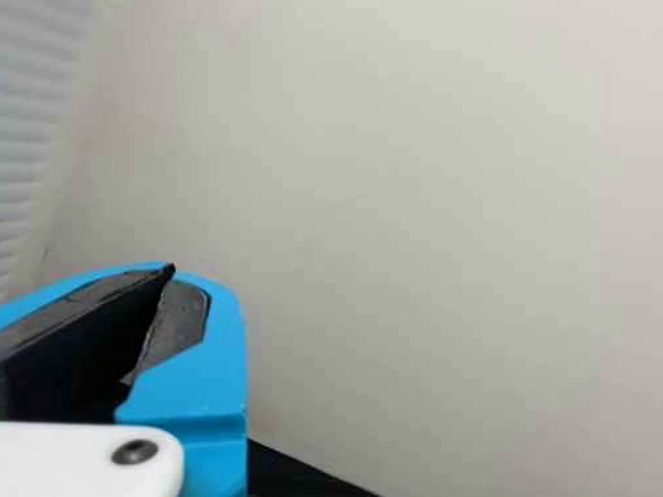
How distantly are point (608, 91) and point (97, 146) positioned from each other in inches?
27.63

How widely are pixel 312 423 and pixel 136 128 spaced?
0.49 m

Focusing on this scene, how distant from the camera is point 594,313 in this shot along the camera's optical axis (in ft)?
2.66

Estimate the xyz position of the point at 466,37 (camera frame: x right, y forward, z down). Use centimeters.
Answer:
(17.8, 77.8, -27.7)

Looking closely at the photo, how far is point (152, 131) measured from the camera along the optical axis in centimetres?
84.6

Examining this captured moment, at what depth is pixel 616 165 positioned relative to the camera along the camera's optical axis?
780 millimetres

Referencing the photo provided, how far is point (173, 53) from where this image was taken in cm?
82.6

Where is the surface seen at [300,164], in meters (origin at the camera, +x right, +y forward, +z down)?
(-0.043, 0.828, -0.117)

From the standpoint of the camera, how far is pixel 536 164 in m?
0.79

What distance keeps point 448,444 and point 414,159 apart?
1.352 feet

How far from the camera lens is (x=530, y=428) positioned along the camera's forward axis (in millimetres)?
845

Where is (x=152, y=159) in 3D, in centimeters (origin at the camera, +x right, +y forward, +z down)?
(-25.4, 85.2, -12.7)

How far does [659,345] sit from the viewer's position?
2.650ft

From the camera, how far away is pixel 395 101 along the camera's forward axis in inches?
31.52

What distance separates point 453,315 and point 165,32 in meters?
0.56

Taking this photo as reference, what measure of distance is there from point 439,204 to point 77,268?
53.5 cm

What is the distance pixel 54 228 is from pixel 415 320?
0.54 metres

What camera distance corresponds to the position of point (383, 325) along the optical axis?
0.85 m
